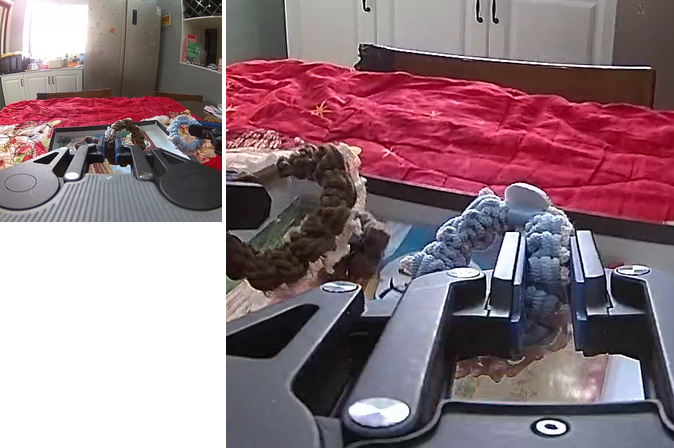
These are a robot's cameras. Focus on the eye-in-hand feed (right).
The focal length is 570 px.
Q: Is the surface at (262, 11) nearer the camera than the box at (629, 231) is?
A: nope
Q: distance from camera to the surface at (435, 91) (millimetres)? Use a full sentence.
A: The camera is separated from the surface at (435, 91) by 663 mm.
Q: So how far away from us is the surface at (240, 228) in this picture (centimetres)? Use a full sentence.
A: The surface at (240, 228) has a depth from the camera of 21.8 cm.
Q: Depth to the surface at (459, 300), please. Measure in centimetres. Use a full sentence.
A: The surface at (459, 300) lies at roughly 9.8 cm from the camera.
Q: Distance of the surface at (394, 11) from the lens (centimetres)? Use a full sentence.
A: The camera is separated from the surface at (394, 11) by 192.8 cm.
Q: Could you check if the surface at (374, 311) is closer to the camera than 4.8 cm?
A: nope
